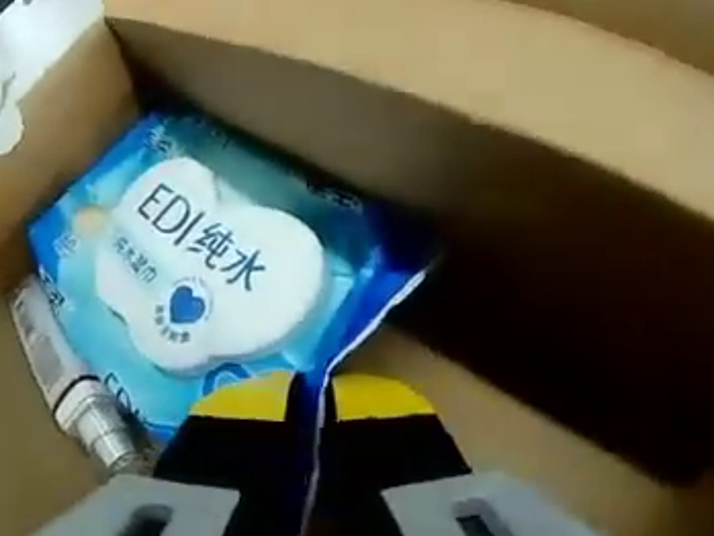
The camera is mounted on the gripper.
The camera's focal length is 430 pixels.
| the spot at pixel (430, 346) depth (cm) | 14 |
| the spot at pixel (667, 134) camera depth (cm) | 7 |
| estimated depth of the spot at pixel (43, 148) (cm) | 16 |
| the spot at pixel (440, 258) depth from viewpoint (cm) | 12 |
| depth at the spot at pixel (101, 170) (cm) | 18 |
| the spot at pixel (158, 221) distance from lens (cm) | 16 |
